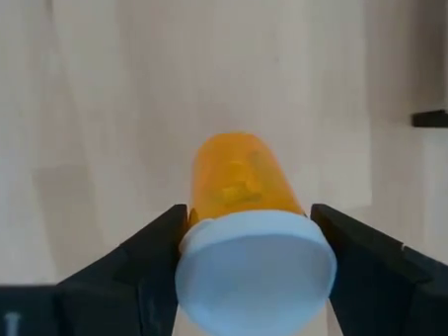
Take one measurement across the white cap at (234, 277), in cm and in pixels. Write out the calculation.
Actual size ≈ 4.2 cm
Endpoints: (176, 277), (334, 277)
Apparent size = 334 − 176 = 158 px
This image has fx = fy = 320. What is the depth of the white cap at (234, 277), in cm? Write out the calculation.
Depth = focal length × actual size ÷ apparent size = 320 × 4.2 ÷ 158 = 8.5 cm
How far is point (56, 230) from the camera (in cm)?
26.3
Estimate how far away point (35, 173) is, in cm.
25.3
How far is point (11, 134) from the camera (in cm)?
24.6
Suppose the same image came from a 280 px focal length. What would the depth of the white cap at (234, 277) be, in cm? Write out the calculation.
Depth = focal length × actual size ÷ apparent size = 280 × 4.2 ÷ 158 = 7.4 cm
